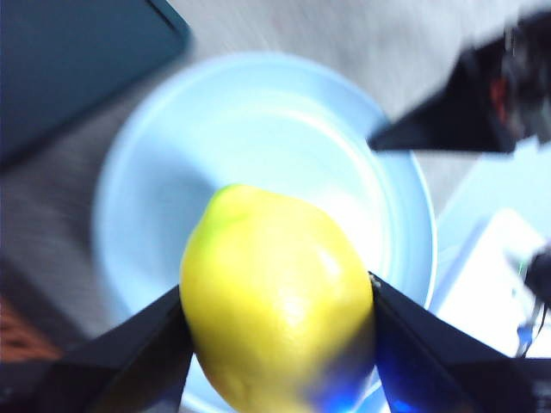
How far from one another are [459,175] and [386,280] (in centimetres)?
17.1

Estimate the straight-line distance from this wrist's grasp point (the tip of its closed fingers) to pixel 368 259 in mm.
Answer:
184

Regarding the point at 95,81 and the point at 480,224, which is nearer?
the point at 95,81

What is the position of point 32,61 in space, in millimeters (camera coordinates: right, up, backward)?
(-186, 108, -292)

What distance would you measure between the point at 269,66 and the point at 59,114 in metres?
0.16

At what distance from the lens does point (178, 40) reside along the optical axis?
1.116 feet

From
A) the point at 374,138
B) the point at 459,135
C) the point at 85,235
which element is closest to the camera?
the point at 459,135

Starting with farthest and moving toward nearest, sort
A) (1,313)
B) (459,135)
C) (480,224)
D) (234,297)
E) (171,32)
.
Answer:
(480,224) > (171,32) > (459,135) > (1,313) > (234,297)

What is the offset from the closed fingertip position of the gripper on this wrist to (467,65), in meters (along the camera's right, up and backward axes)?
(0.100, 0.103, -0.079)

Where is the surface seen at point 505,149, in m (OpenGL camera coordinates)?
(0.124, 0.032, -0.217)

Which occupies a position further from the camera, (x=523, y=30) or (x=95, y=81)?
(x=95, y=81)

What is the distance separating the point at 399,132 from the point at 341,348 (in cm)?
17.8

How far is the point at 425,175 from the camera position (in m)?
0.40

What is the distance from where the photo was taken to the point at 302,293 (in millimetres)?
92

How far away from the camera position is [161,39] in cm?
33.5

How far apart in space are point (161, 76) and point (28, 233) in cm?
15.7

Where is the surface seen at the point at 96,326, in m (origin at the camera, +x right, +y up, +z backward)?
(-0.120, -0.077, -0.254)

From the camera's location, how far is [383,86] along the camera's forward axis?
41.5 cm

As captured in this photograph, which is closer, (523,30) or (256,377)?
(256,377)

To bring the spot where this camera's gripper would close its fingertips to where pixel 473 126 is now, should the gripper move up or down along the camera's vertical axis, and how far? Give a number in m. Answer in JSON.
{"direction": "up", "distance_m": 0.072}

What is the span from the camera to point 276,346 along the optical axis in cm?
9.1

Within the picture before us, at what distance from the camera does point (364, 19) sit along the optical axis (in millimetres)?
436

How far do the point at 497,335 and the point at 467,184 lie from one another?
0.503 feet

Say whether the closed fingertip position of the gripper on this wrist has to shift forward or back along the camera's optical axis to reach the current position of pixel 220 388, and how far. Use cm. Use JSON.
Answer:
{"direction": "back", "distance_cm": 3.1}

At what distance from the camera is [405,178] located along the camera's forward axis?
0.998 ft

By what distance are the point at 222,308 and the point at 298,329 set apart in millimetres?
19

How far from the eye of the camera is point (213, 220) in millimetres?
106
